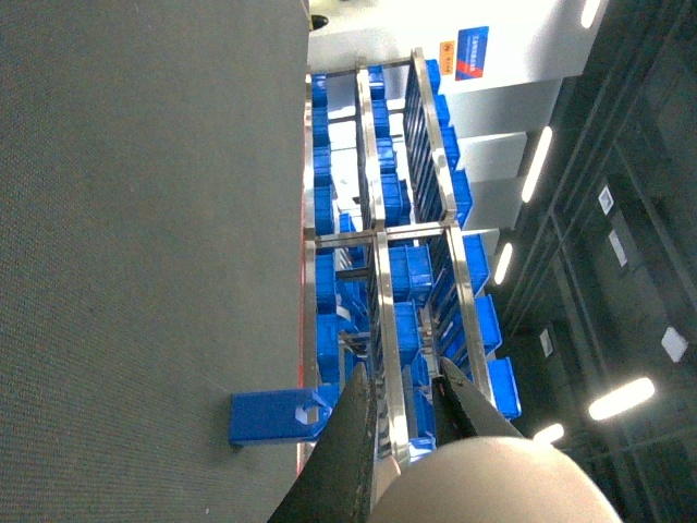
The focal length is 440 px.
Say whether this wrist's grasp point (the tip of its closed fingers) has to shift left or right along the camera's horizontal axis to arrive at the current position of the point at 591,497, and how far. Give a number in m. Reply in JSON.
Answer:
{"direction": "right", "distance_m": 0.022}

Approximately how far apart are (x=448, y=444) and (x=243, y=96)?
23.82 inches

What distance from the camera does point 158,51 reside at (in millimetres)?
361

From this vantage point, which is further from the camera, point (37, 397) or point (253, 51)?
point (253, 51)

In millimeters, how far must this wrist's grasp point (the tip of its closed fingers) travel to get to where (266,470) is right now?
517

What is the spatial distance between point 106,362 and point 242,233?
294 millimetres

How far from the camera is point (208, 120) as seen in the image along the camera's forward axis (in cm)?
46.0

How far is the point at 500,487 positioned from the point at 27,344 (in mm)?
232

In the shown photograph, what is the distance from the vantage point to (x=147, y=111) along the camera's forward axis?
335 mm

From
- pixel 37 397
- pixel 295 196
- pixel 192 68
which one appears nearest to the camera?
pixel 37 397

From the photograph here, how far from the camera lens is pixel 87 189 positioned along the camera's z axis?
259 mm

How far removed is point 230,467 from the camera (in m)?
0.438

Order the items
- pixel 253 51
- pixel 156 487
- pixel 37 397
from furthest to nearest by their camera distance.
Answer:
pixel 253 51 > pixel 156 487 > pixel 37 397

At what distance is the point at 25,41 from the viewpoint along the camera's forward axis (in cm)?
22.2

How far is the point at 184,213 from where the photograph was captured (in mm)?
384

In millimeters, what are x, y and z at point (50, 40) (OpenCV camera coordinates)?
(-173, -128, 240)

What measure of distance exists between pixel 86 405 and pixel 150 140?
0.202m

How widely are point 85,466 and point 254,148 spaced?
477 mm

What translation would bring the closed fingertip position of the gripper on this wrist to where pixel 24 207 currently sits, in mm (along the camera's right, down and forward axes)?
(-175, -54, 113)

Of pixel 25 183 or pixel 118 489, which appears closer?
pixel 25 183

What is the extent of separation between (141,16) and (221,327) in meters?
0.281

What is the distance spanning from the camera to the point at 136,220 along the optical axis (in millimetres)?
308

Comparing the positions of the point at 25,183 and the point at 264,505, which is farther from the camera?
the point at 264,505

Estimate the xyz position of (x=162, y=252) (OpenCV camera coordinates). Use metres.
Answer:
(-0.156, -0.014, 0.341)

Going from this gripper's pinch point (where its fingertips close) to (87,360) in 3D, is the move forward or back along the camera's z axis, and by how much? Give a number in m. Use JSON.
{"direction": "forward", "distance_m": 0.147}

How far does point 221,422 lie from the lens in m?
0.427

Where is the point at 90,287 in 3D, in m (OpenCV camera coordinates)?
(-0.160, 0.010, 0.255)
